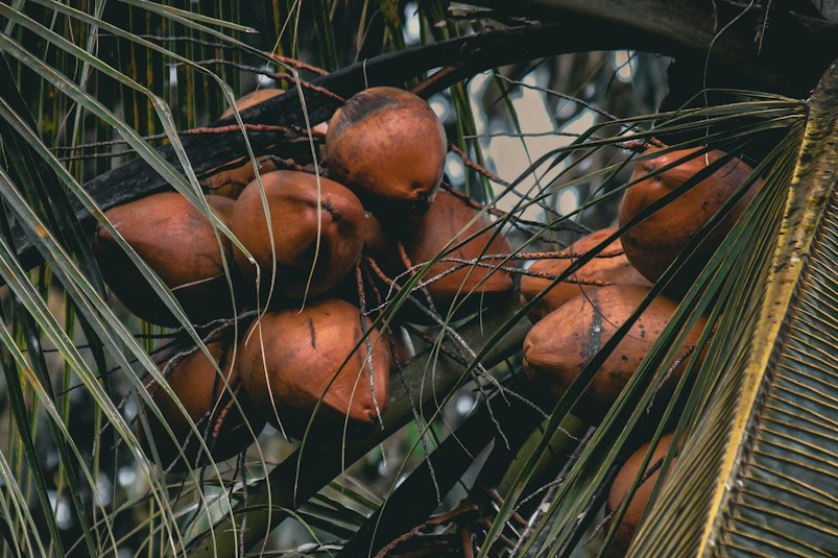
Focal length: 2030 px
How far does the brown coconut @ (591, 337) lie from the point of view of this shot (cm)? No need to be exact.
From where the picture was taken, the brown coconut @ (591, 337) is about 249 cm away.
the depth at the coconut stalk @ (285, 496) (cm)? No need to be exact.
The camera sees the coconut stalk @ (285, 496) at a depth of 296 cm.
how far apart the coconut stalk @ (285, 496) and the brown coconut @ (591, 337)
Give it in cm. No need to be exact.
The coconut stalk @ (285, 496) and the brown coconut @ (591, 337) are 65 cm apart.
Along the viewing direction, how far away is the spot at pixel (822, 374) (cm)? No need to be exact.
The depth of the spot at pixel (822, 374) is 196 cm.
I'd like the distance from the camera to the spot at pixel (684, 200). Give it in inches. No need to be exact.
Relative to the camera, the spot at pixel (684, 200) sits at a depth of 95 in.
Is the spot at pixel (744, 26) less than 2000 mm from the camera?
No
